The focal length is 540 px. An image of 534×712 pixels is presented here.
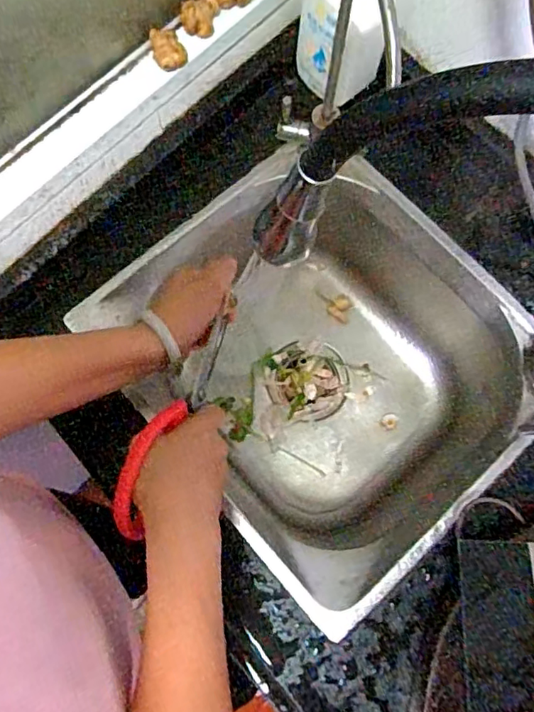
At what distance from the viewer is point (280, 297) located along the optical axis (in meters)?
0.737

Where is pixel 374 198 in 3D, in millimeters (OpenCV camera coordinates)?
(120, -177, 602)

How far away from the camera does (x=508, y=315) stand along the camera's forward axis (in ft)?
1.881

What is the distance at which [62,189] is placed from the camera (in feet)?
1.617

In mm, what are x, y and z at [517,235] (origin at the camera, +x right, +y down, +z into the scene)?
(270, -131, 587)

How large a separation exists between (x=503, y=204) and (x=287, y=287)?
0.932ft

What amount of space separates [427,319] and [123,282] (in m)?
0.401

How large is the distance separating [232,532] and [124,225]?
0.327 m

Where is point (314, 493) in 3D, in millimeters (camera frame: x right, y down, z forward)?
(59, 173, 683)

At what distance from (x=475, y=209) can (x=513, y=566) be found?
36.3 centimetres

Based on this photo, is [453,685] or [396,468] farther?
[396,468]

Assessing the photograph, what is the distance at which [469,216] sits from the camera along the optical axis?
1.966ft

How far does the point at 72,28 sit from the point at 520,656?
2.081 feet

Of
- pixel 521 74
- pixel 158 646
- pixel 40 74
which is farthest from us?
pixel 40 74

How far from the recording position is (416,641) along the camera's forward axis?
484mm

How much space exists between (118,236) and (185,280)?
128 mm

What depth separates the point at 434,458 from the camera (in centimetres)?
67.9

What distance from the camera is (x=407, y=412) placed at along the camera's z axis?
70.7cm

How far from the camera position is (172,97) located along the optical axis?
526mm

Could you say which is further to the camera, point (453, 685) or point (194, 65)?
point (194, 65)

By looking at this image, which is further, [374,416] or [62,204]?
[374,416]

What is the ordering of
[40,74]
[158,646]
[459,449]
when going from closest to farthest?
[158,646] → [40,74] → [459,449]

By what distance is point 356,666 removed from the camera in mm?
480
